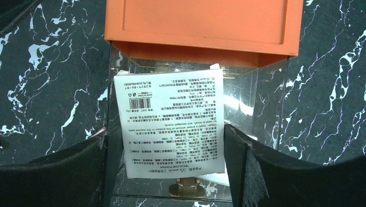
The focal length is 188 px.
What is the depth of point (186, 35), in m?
0.15
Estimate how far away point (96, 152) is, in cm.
9.5
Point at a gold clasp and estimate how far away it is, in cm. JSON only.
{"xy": [185, 189], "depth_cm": 19.1}
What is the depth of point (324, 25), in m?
0.30
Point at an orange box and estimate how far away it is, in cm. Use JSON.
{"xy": [203, 21], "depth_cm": 15.5}
